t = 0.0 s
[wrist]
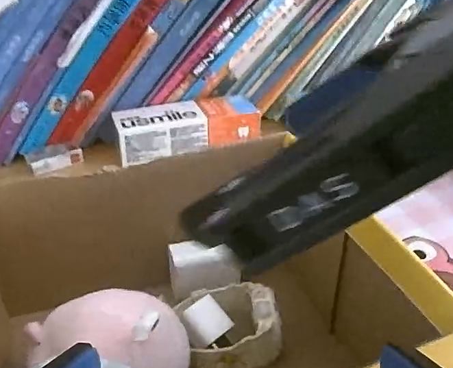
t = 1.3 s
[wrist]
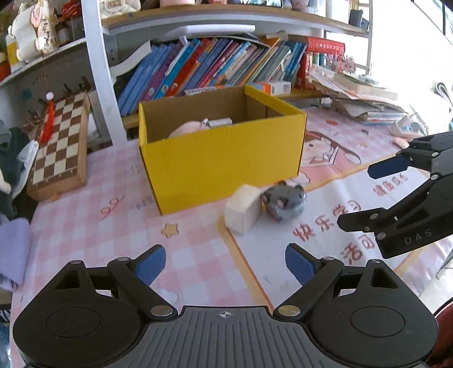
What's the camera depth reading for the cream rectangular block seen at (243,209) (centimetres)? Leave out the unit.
25.9
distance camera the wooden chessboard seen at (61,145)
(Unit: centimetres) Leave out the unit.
36.9
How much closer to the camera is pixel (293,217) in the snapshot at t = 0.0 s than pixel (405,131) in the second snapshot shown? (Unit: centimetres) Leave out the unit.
36.0
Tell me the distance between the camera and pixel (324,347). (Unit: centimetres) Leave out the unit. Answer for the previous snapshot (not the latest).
34.2
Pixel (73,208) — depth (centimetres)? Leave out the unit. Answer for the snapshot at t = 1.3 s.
33.1
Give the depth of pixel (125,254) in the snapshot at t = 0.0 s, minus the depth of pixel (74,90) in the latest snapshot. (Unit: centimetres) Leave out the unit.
-20.4
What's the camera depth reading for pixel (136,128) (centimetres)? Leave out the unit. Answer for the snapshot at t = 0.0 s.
48.2
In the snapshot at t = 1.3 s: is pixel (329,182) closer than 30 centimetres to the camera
no
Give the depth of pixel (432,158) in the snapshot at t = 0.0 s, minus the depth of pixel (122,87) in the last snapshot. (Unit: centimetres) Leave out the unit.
-42.0
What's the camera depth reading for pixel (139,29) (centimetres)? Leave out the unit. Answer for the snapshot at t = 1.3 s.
56.5
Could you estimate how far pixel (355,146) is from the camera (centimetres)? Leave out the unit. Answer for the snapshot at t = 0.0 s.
11.3
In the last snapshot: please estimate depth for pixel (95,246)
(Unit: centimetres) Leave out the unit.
26.6
